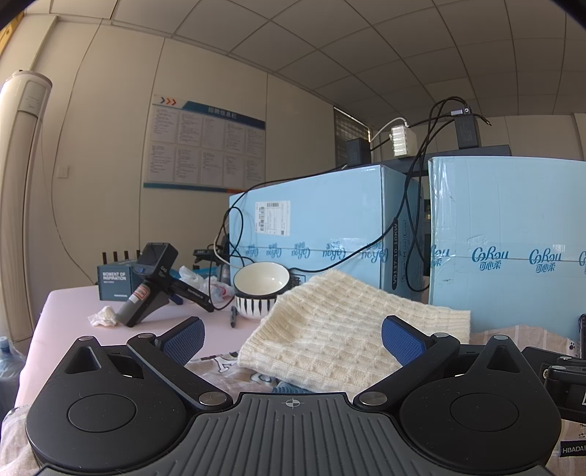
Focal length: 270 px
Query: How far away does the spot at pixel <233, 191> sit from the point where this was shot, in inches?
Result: 90.9 in.
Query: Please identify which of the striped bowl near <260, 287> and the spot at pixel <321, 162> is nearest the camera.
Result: The striped bowl near <260, 287>.
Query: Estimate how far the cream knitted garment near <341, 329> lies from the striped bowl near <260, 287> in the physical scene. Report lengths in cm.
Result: 27.1 cm.
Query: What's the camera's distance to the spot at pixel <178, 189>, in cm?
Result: 194.3 cm.
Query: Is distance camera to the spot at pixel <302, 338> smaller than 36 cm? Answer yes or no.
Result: Yes.
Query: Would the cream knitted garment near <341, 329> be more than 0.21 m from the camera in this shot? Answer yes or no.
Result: Yes.
